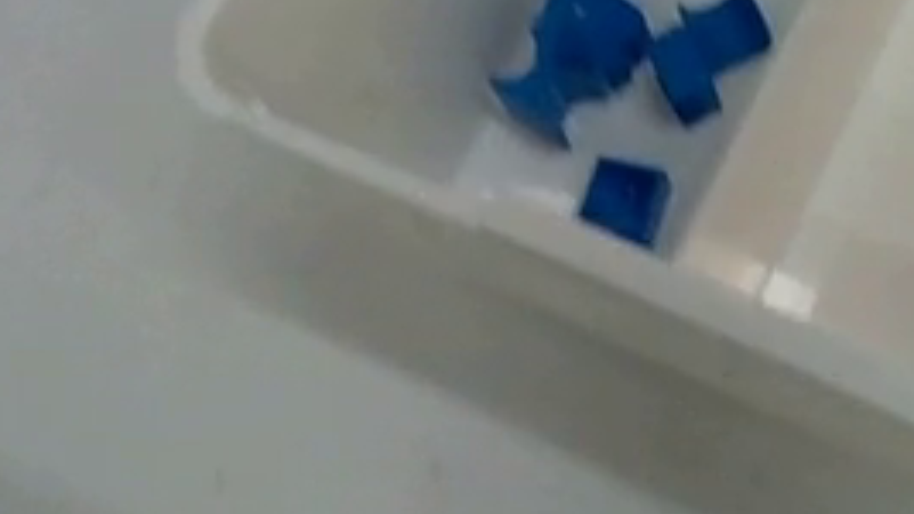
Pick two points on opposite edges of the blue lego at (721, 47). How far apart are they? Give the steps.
Physical size ≈ 2.7 cm
Opposite edges: (658, 84), (765, 23)
Apparent size = √((765 - 658)² + (84 - 23)²) = 123 px
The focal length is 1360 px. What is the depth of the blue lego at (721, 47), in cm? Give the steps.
Depth = focal length × physical size / apparent size = 1360 × 2.7 / 123 = 29.9 cm
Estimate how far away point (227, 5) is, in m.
0.229
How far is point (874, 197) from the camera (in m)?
0.283
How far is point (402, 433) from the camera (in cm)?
30.1
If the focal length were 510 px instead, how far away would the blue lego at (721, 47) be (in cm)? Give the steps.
Depth = focal length × physical size / apparent size = 510 × 2.7 / 123 = 11.2 cm
